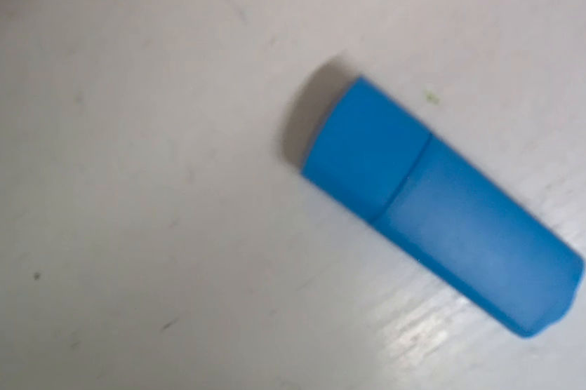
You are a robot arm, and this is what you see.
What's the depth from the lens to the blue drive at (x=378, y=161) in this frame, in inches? Close to 2.7 inches.
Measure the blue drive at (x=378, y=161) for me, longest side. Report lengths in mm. Probably 48 millimetres.
